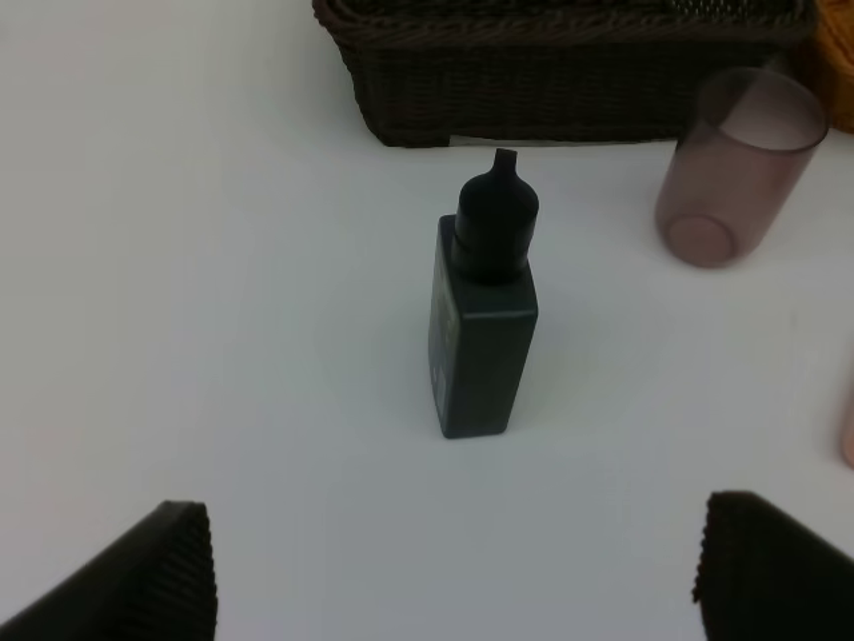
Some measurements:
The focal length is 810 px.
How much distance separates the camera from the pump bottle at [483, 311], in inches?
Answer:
I'd estimate 13.0 in.
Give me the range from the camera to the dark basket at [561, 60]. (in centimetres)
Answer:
Depth: 48.1 cm.
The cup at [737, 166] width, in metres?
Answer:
Approximately 0.065 m.
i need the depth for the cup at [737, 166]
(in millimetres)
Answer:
Around 427 mm.
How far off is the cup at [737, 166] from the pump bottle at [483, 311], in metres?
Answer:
I get 0.186 m.
